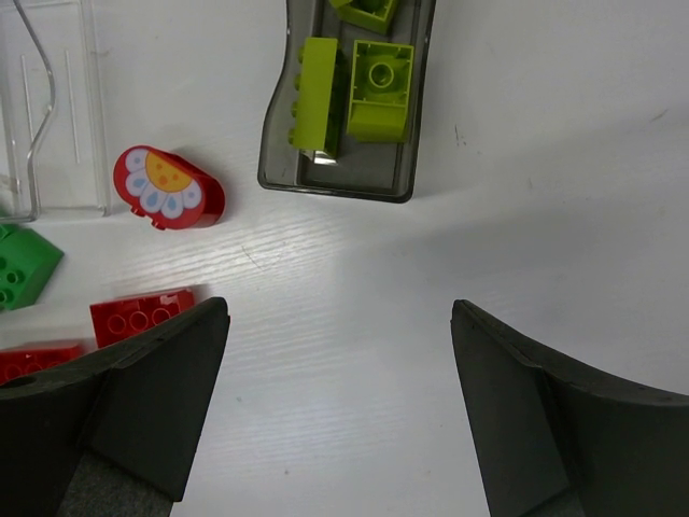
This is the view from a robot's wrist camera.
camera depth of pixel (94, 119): 11 inches.
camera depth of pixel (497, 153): 11 inches.
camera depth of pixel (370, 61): 9 inches.
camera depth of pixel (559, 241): 11 inches.
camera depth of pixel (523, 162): 11 inches.
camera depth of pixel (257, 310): 11 inches.
